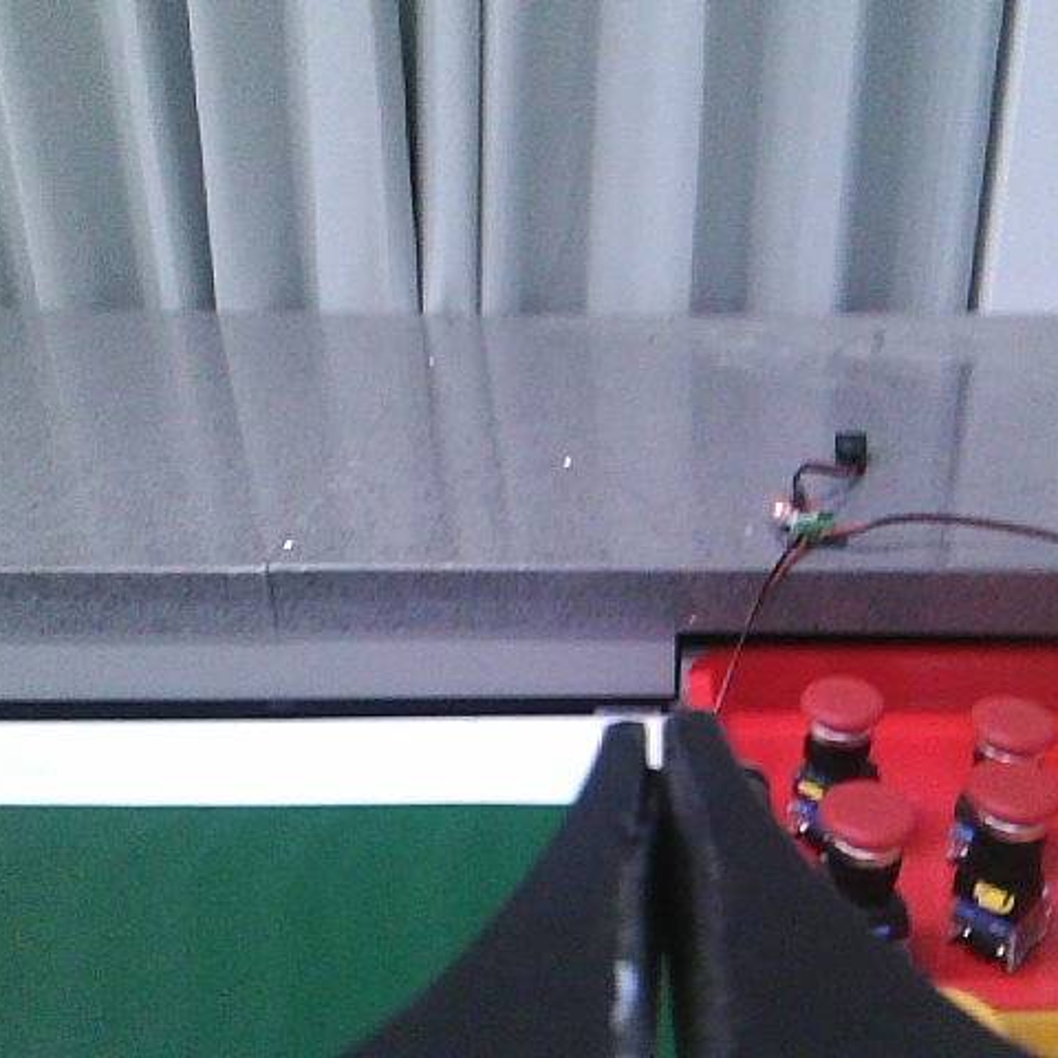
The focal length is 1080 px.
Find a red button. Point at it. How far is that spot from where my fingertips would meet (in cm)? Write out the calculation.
Where the fingertips would meet: pixel (677, 801), depth ≈ 11.7 cm
Red button: pixel (865, 814), depth ≈ 42.3 cm
Forward = object depth − fingertip depth = 42.3 − 11.7 = 30.6 cm
Right of the fingertips ≈ 8.1 cm
Down from the fingertips ≈ 8.9 cm
Distance = √(forward² + right² + down²) = √(30.6² + 8.1² + 8.9²) = 32.9 cm
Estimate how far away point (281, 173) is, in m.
1.058
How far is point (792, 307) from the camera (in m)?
1.118
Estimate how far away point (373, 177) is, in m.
1.045
